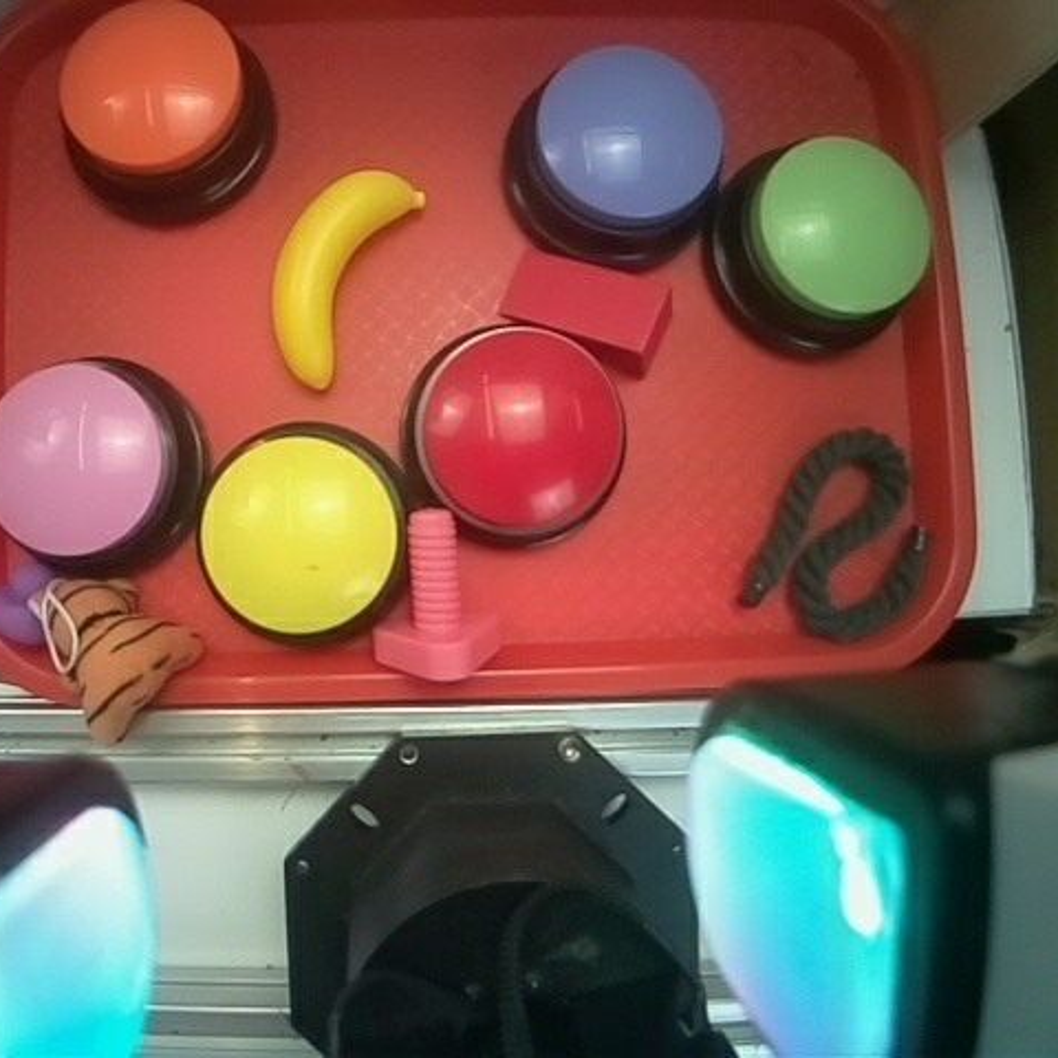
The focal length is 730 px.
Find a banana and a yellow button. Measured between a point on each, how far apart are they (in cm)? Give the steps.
Banana: pixel (325, 270), depth ≈ 27.6 cm
Yellow button: pixel (300, 536), depth ≈ 25.8 cm
Difference in the image plane ≈ 10.2 cm
Depth difference = 27.6 − 25.8 = 1.8 cm
Straight-line distance = √(difference in the image plane² + depth difference²) = √(10.2² + 1.8²) = 10.4 cm
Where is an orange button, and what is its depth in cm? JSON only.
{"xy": [155, 84], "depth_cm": 26.1}
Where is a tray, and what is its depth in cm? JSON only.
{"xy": [682, 598], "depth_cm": 29.2}
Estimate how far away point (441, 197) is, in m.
0.295
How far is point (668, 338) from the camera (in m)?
0.295
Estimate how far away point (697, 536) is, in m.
0.293
